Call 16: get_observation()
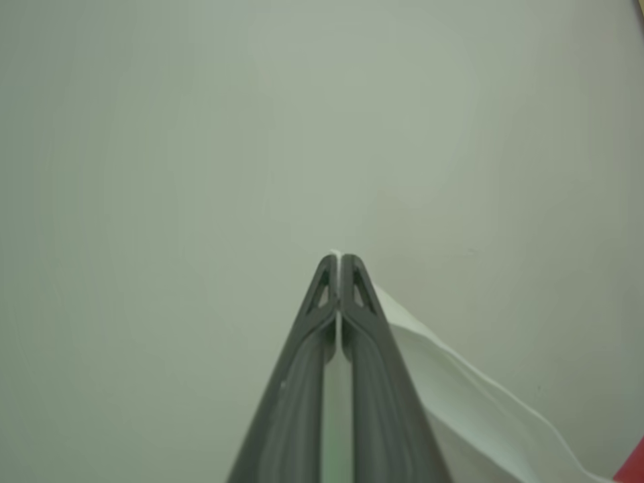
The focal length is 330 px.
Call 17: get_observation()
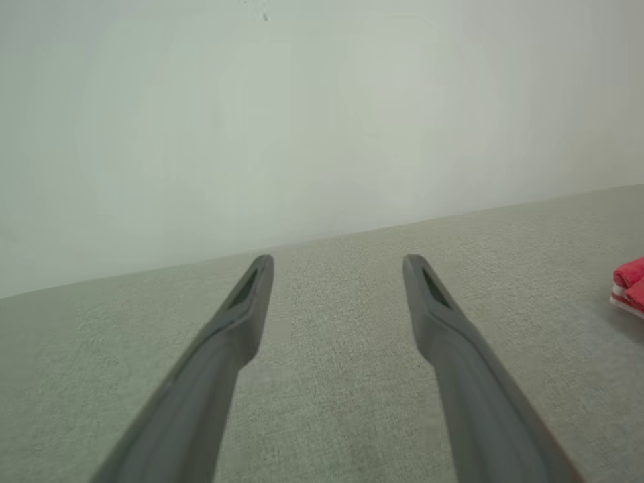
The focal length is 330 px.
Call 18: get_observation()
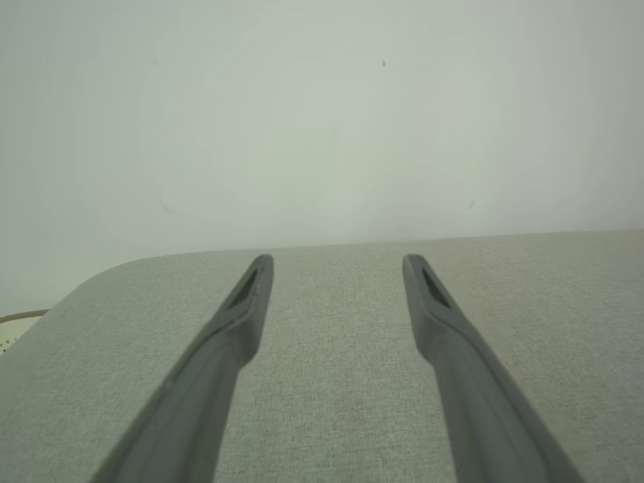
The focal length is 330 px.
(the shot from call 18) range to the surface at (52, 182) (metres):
0.58
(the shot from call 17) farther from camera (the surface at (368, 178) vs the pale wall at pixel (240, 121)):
surface at (368, 178)
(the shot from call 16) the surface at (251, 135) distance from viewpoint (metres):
0.49
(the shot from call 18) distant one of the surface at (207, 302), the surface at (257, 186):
surface at (257, 186)
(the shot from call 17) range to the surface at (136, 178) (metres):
0.45
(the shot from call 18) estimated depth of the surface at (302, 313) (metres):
0.31
